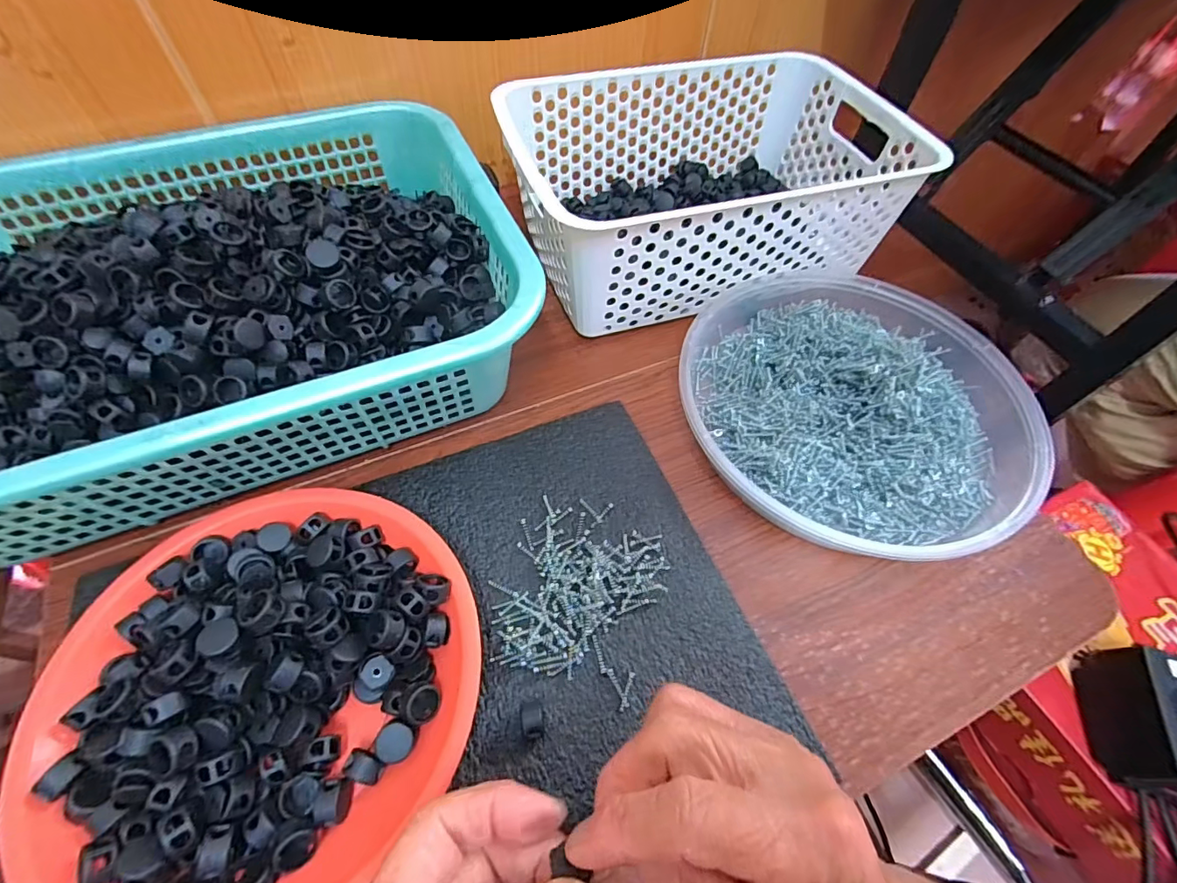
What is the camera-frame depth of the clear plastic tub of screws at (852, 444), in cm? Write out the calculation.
Edge pixels: (685, 415), (1046, 417)
Real span parallel to the image plane ≈ 25.5 cm
Span in the image = √((1046 - 685)² + (417 - 415)²) = 361 px
Focal length ≈ 500 px
Depth = focal length · real span / span in the image = 500 · 25.5 / 361 = 35.3 cm
